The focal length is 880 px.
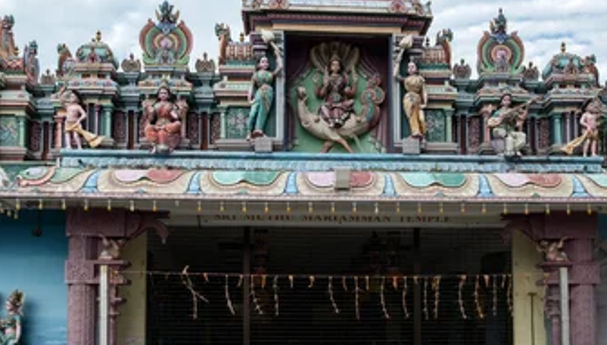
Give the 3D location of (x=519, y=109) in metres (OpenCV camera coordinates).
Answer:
(3.57, -1.05, 14.54)

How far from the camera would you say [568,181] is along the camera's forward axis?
12.7m

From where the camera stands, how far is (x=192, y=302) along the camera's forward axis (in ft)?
47.4

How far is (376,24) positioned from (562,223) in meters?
4.45

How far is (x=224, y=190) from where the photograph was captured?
1225 centimetres

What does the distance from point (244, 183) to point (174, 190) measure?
0.98 metres

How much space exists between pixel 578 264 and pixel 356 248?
361cm

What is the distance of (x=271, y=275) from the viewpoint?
44.1 ft

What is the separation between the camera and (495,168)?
1405 centimetres

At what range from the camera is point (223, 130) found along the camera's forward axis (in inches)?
580

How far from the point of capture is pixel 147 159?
13708mm

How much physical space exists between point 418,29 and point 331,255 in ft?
13.5

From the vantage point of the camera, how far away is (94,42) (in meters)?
14.9

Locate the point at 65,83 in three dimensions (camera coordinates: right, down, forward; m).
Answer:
(-3.95, -1.47, 14.77)

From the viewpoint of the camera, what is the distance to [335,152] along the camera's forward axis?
1464cm

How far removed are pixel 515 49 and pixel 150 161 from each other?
6613 mm

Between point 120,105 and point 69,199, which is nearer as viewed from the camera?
point 69,199

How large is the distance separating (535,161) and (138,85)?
6672 mm

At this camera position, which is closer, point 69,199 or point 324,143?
point 69,199

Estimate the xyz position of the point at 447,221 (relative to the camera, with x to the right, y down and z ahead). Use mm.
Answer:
(2311, 785, 14106)
